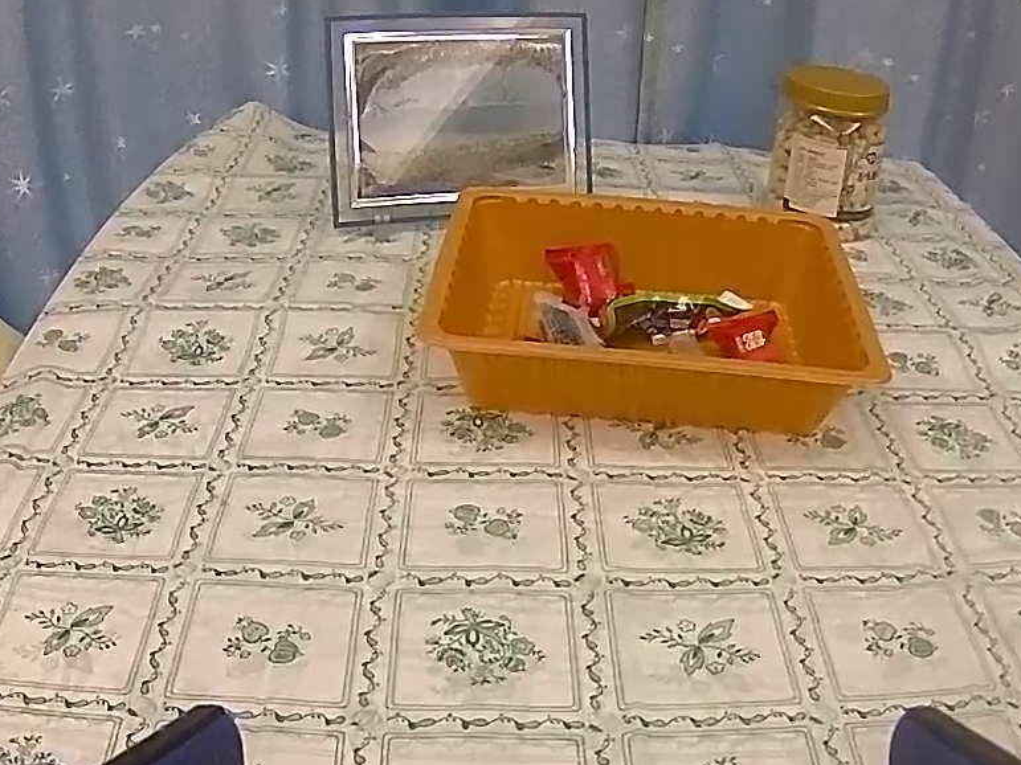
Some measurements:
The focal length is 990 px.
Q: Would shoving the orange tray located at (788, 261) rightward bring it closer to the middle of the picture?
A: No
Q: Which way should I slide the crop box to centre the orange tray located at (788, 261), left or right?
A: Right
